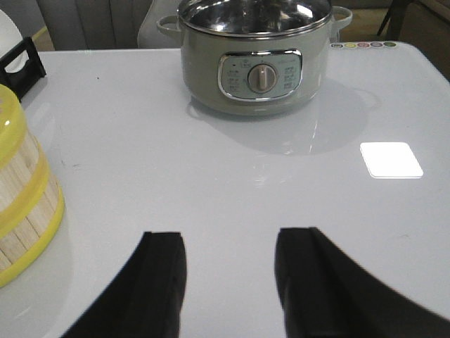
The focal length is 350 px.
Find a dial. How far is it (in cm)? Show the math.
Pixel: (261, 79)
Edges: (247, 78), (276, 78)
Size in pixels = 276 - 247 = 29 px
Actual size ~ 4.0 cm
Distance from the camera = focal length * actual size / size in pixels = 350 * 4.0 / 29 = 48.3 cm
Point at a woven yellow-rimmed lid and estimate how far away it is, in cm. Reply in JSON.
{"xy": [13, 122], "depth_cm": 33.5}
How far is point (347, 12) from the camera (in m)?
0.561
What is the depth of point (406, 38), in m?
1.508
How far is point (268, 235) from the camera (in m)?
0.383
